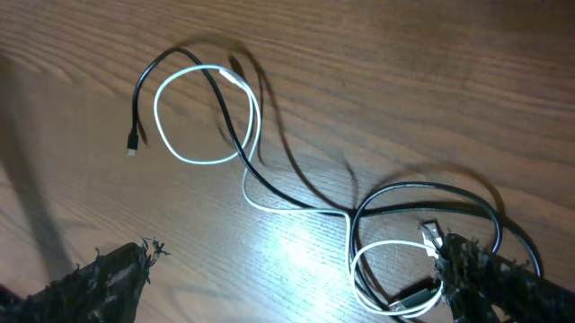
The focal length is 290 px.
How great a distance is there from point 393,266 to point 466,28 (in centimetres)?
20.1

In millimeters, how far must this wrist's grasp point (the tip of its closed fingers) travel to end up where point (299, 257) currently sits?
206

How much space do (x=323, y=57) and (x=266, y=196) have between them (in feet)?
0.46

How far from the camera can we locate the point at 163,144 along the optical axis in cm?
32.8

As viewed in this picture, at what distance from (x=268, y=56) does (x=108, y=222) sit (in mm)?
301

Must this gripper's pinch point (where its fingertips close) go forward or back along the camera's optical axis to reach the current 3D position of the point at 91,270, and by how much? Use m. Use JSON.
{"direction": "back", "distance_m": 0.023}

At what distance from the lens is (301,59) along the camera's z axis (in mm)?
259

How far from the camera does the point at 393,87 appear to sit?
236 millimetres

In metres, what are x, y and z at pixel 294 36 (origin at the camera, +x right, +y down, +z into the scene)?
(0.008, -0.110, 0.258)

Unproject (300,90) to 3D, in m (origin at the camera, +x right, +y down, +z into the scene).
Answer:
(0.014, -0.063, 0.263)

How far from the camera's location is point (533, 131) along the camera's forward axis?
8.20 inches

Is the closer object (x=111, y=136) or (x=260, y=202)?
(x=260, y=202)

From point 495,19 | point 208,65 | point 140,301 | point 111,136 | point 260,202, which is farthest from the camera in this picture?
point 140,301

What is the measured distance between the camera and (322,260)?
282mm

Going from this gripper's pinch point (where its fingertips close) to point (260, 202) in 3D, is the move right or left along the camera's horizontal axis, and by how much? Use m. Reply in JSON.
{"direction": "left", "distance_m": 0.025}

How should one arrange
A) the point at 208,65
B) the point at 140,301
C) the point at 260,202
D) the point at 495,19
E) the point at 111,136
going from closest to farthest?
the point at 495,19
the point at 208,65
the point at 260,202
the point at 111,136
the point at 140,301

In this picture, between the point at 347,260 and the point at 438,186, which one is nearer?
the point at 438,186

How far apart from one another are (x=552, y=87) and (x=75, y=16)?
474mm

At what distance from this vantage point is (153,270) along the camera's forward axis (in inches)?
14.36

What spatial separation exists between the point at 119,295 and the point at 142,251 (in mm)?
15

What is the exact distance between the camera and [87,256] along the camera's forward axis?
1.331ft

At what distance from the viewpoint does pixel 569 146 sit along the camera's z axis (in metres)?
0.20

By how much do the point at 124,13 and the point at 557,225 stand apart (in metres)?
0.45

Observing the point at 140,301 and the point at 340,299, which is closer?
the point at 340,299

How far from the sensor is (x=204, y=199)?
320 mm

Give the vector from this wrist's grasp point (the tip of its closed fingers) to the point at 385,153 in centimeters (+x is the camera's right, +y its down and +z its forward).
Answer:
(8.6, -4.0, 15.1)

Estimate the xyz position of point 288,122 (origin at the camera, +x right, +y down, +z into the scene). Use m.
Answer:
(0.004, -0.035, 0.272)
